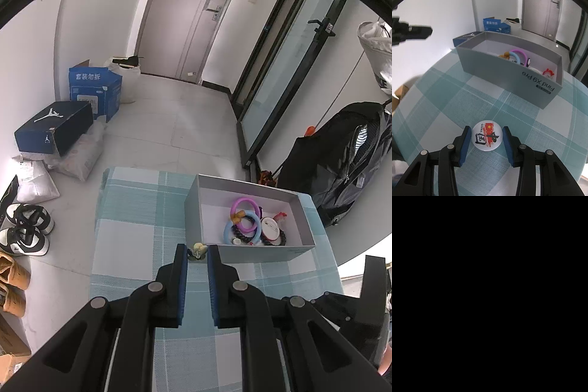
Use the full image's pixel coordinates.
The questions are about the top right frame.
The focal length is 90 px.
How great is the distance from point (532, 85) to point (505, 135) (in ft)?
0.24

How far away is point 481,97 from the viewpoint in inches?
6.19

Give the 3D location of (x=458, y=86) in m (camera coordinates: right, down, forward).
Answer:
(-0.062, -0.023, 0.173)

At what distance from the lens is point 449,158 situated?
0.06m

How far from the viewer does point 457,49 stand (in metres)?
0.15

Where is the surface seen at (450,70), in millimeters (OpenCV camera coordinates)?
(-95, -68, 203)

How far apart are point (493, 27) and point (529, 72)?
116.7cm

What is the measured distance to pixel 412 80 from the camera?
650 millimetres

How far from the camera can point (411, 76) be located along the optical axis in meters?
0.62

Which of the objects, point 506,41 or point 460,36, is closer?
point 506,41

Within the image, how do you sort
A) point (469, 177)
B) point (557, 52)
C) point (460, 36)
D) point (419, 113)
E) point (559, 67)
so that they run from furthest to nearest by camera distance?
1. point (557, 52)
2. point (460, 36)
3. point (419, 113)
4. point (559, 67)
5. point (469, 177)

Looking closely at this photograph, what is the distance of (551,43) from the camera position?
1292mm

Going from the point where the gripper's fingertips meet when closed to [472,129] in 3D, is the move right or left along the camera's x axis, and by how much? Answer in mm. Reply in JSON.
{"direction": "left", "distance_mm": 23}

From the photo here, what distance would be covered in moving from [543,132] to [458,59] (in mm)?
254

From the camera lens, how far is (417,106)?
153mm

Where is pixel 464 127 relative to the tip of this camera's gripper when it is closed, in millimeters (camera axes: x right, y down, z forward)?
(-35, -2, 5)

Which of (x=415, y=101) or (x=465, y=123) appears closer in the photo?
(x=465, y=123)

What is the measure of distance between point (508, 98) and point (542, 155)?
106 millimetres

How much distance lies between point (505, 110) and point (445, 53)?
975mm

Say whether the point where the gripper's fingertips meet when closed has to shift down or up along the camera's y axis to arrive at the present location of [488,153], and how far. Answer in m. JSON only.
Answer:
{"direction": "down", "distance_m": 0.029}

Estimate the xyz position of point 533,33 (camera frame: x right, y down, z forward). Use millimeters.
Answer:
(985, -1471, 1550)

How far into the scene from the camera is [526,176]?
0.04 meters

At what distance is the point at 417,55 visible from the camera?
0.58 m

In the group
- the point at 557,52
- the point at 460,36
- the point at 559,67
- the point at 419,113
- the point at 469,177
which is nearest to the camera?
the point at 469,177

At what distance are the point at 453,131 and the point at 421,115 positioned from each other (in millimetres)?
82

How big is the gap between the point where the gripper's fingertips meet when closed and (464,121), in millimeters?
40
